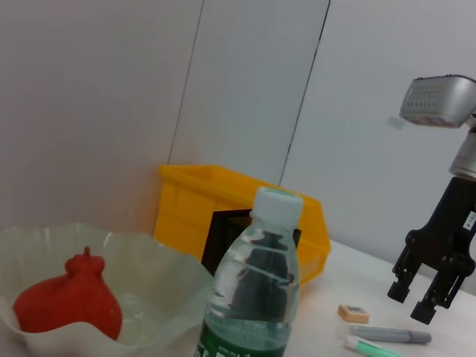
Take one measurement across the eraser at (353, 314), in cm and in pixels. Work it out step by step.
Physical size ≈ 3.9 cm
Endpoints: (337, 312), (369, 317)
Apparent size = √((369 − 337)² + (317 − 312)²) = 32 px
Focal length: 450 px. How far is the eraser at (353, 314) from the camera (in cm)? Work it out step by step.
Distance = focal length × physical size ÷ apparent size = 450 × 3.9 ÷ 32 = 54.8 cm
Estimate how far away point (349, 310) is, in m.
0.566
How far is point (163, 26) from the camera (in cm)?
56.1
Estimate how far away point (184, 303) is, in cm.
44.4
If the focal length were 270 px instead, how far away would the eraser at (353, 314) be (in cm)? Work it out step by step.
Distance = focal length × physical size ÷ apparent size = 270 × 3.9 ÷ 32 = 32.9 cm
